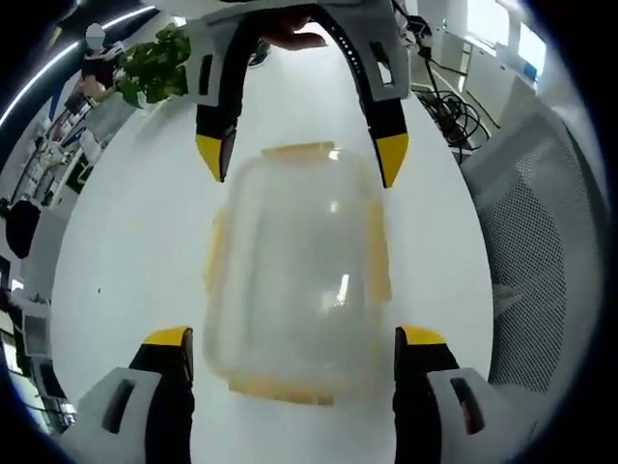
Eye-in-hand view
- Taking depth into account, what's the distance between the point at 135,242 and the surface at 287,186?
- Approximately 10.9 inches
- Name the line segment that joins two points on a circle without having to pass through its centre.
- A line segment joining two points on a circle is called a chord.
- Compare the depth of the surface at 316,403 and the point at 135,242; which is closer to the camera?
- The surface at 316,403
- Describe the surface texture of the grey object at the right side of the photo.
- Fine mesh with small holes
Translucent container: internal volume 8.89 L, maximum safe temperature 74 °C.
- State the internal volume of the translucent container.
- The translucent container has an internal volume of 8.89 L.
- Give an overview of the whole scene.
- A wide-angle view looks down on a white tabletop where a translucent, rounded rectangular container sits between black and grey gripper fingers with yellow tips. Strips of yellowish tape lie around the container's edges. A leafy green plant, cables and a cluttered room are visible around the table.
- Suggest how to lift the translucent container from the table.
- Grip opposite sides gently and keep it level
- Are the camera and the surface at 267,191 more than 5 inches apart? Answer yes or no.
- Yes
